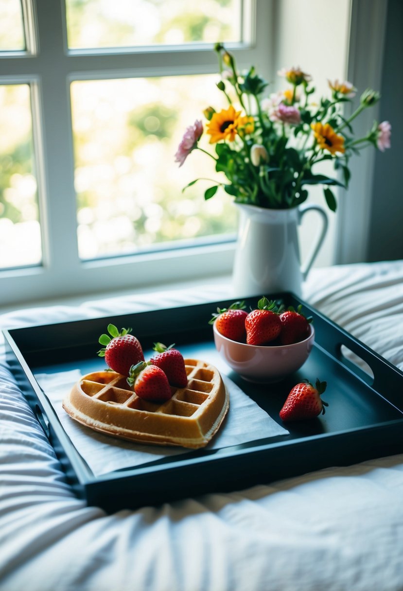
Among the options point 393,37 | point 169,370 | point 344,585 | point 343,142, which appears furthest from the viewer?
point 393,37

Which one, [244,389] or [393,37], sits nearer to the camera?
[244,389]

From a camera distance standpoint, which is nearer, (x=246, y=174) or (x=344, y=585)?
(x=344, y=585)

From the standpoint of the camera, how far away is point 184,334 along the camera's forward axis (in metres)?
1.25

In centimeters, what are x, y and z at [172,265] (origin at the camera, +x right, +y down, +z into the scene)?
(-8, -8, 174)

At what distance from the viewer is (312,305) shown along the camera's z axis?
4.51ft

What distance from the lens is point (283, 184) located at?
130 centimetres

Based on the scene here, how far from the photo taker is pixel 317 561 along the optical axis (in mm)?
708

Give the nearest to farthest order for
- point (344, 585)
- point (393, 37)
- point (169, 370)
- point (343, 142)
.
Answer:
1. point (344, 585)
2. point (169, 370)
3. point (343, 142)
4. point (393, 37)

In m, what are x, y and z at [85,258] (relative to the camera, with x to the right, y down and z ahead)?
(-0.30, -0.10, 1.69)

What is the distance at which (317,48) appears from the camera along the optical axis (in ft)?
5.17

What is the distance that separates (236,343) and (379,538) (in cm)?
39

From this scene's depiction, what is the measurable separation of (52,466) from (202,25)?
1.20 meters

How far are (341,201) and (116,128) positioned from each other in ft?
1.95

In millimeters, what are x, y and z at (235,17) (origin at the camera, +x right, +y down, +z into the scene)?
(87, -711, 1660)

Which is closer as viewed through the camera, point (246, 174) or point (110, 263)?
point (246, 174)

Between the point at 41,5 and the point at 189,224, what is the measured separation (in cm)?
67

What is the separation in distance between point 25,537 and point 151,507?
16 cm

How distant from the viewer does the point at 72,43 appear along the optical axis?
149 centimetres

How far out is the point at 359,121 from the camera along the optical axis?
1569 mm

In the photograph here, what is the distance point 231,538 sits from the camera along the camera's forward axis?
0.73 metres

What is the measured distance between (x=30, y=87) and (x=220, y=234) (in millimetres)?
658

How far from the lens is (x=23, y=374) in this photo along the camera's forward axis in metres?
1.02
